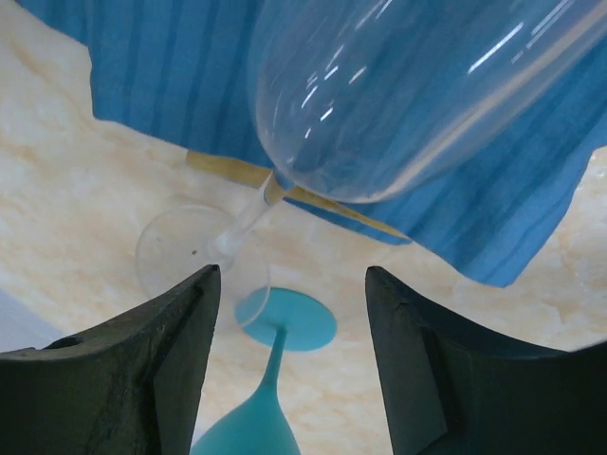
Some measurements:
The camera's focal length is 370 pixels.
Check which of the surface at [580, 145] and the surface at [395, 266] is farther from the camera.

surface at [395, 266]

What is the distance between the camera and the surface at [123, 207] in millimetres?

216

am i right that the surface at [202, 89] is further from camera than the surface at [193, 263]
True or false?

false

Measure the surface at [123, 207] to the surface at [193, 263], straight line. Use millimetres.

54

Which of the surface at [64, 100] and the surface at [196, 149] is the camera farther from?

surface at [64, 100]

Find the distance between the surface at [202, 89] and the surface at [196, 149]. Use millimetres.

24

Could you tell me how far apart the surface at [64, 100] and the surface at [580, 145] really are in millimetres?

212

